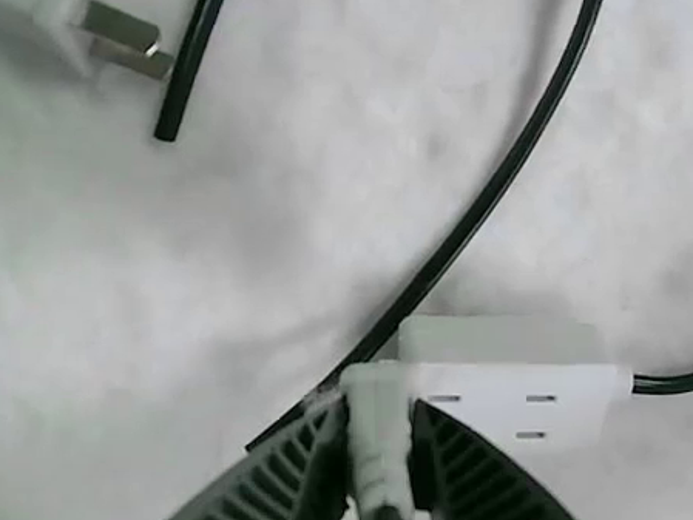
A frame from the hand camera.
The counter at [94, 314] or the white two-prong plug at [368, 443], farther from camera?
counter
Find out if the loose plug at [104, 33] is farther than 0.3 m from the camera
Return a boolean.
False
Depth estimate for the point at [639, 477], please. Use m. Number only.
0.186
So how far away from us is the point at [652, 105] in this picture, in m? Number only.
0.155
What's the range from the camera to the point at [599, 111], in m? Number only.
0.156
